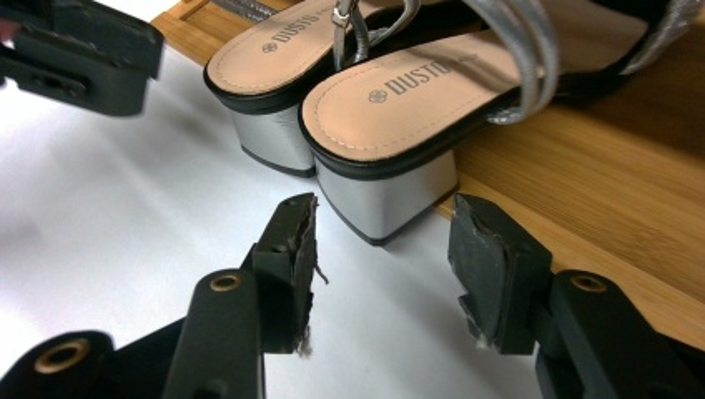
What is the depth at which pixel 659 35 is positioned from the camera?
0.173m

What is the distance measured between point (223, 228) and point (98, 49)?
9.7 cm

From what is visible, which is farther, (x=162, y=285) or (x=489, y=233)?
(x=162, y=285)

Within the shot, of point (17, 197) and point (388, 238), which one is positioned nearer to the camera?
point (388, 238)

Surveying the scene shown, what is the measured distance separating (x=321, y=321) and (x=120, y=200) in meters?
0.148

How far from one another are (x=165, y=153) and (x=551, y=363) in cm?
22.9

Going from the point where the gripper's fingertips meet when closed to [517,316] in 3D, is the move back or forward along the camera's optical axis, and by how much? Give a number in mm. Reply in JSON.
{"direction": "back", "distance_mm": 39}

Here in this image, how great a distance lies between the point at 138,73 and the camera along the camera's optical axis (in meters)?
0.134

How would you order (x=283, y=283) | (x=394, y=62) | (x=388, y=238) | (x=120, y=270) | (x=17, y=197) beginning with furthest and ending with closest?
(x=17, y=197) → (x=120, y=270) → (x=388, y=238) → (x=394, y=62) → (x=283, y=283)

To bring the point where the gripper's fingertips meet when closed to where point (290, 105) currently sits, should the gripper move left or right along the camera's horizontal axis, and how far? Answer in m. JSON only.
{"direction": "left", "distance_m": 0.034}

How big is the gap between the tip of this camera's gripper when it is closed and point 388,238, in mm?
53

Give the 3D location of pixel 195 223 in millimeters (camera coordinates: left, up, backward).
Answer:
(85, -13, -196)

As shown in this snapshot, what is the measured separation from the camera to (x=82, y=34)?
0.150m

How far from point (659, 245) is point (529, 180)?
0.053 metres

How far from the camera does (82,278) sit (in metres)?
0.194

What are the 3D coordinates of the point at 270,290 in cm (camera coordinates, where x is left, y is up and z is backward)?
(1.4, -1.6, -6.2)

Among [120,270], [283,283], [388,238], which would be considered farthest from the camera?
[120,270]

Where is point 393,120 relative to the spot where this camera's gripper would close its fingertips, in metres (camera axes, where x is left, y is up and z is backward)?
(-0.005, 0.034, -0.012)

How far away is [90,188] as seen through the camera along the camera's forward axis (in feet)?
0.741

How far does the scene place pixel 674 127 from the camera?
0.529 feet

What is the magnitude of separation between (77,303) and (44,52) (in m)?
0.129

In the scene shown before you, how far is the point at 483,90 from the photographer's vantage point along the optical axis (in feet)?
0.430

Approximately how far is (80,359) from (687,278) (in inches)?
7.12

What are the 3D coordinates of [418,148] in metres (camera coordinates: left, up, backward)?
(-0.022, 0.016, -0.118)

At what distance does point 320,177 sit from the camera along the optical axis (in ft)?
0.512

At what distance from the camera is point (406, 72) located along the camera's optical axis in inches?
5.41

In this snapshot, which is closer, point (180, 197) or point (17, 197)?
point (180, 197)
